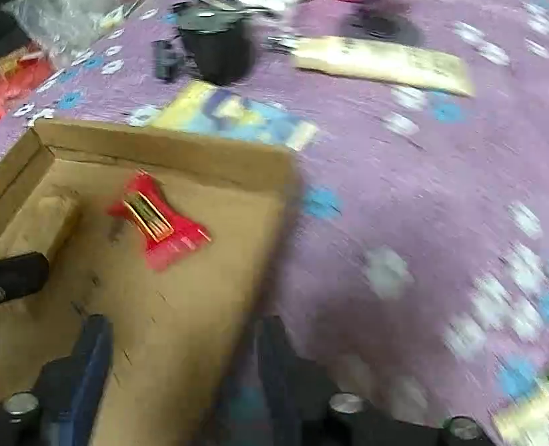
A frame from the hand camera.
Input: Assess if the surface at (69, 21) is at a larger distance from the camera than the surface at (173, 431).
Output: Yep
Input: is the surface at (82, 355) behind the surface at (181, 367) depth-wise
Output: Nope
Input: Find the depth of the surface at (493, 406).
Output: 6.6 in
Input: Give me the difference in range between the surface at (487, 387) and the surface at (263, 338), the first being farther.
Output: 2.5 in
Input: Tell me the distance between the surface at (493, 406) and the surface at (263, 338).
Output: 5.5 in
